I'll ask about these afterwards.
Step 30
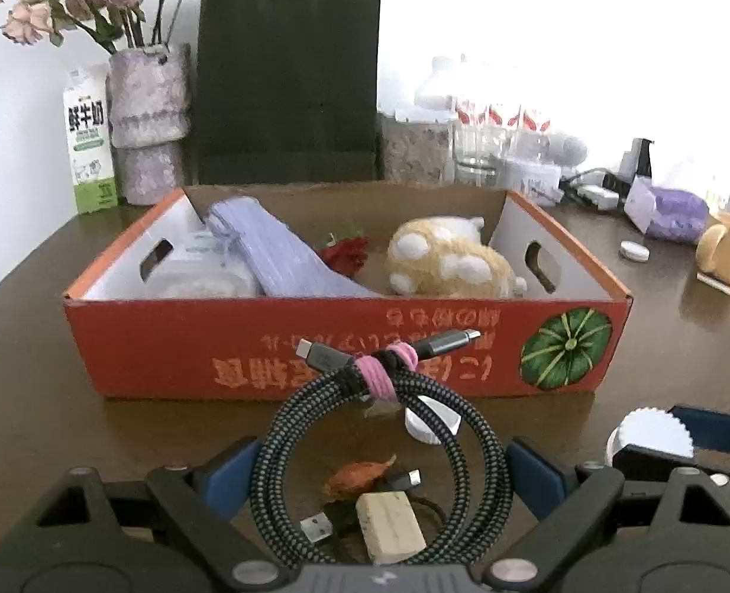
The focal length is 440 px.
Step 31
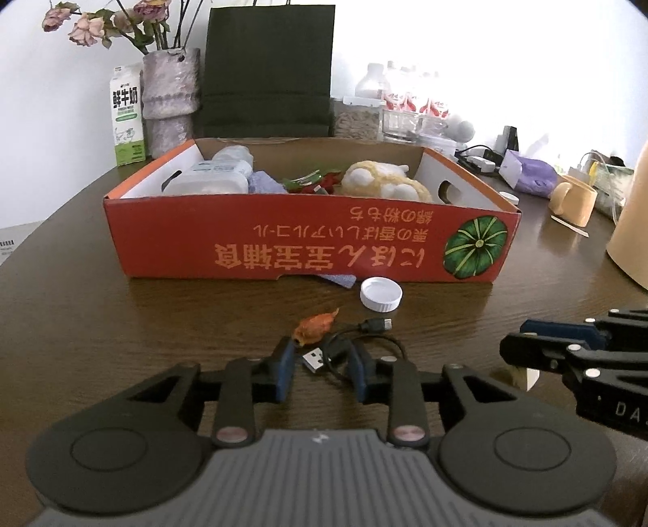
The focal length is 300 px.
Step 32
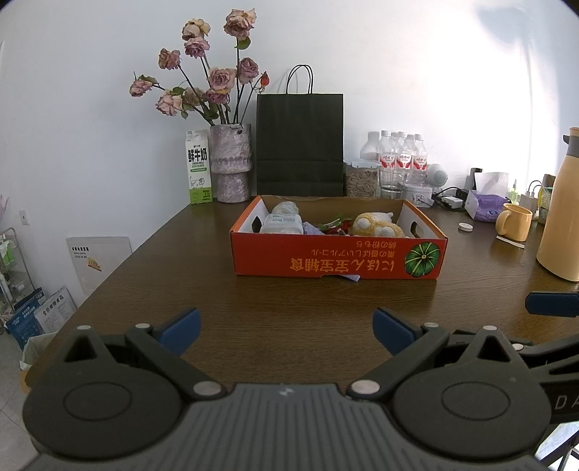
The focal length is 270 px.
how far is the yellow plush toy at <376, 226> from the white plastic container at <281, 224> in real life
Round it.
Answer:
About 0.18 m
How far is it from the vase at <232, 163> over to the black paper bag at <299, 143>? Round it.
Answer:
About 0.21 m
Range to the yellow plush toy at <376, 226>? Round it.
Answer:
About 0.47 m
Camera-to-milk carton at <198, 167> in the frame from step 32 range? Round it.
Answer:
About 0.80 m
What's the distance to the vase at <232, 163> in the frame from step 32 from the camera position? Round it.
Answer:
About 0.77 m
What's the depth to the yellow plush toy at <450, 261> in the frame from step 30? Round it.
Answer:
About 0.32 m
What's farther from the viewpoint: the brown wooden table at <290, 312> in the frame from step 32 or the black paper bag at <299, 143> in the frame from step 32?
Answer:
The black paper bag
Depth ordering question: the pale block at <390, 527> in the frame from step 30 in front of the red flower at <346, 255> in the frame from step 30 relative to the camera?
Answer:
Yes
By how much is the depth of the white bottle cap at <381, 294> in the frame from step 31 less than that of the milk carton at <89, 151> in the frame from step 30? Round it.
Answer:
0.35 m
